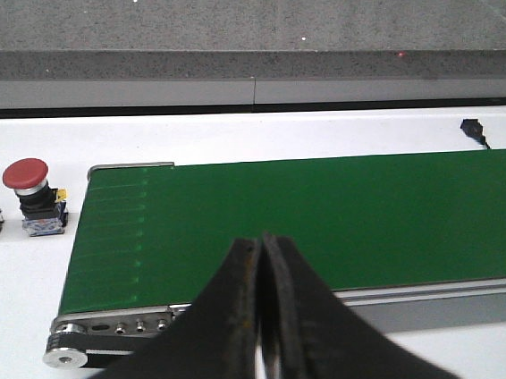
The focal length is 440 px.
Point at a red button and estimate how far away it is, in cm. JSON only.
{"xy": [26, 173], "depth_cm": 39.9}
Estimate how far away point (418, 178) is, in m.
0.422
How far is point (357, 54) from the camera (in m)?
0.561
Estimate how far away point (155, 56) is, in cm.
54.0
